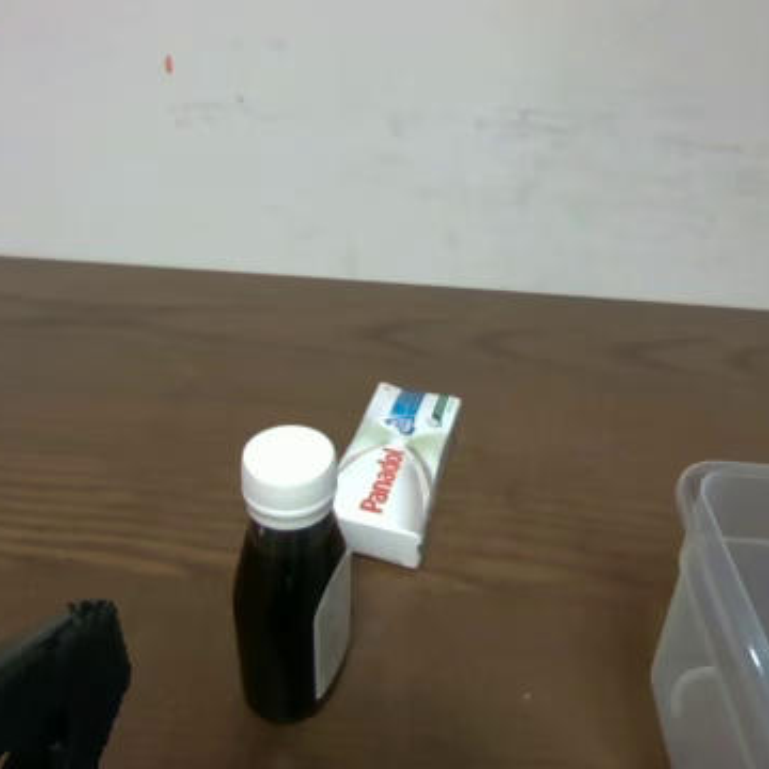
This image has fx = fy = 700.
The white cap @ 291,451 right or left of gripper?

left

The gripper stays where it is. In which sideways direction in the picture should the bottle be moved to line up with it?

right

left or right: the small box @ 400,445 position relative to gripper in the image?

left

